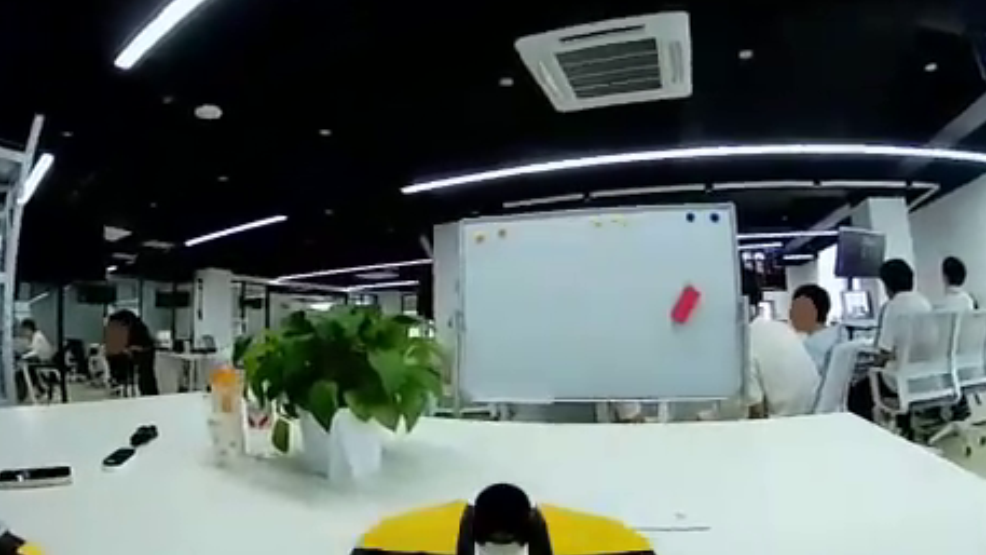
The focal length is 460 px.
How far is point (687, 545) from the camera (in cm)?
42.2
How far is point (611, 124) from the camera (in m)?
3.366
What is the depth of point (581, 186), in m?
4.770
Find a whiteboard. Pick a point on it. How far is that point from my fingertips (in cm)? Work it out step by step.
Where the fingertips would meet: at (522, 487), depth ≈ 12.8 cm
Whiteboard: at (568, 292), depth ≈ 139.8 cm
Ahead = object depth - fingertip depth = 139.8 - 12.8 = 127.0 cm
Right of the fingertips ≈ 24.7 cm
Down from the fingertips ≈ -8.3 cm
Distance = √(ahead² + right² + down²) = √(127.0² + 24.7² + (-8.3)²) = 129.6 cm
